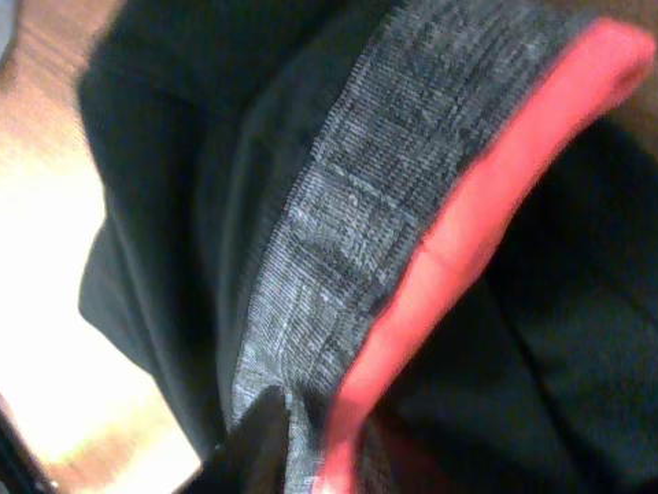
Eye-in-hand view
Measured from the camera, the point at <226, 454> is 0.063 m away.
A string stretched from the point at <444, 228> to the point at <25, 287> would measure 0.342 m.
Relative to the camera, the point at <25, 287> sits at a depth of 0.318 m.
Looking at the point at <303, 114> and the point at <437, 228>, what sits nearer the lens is the point at <437, 228>.
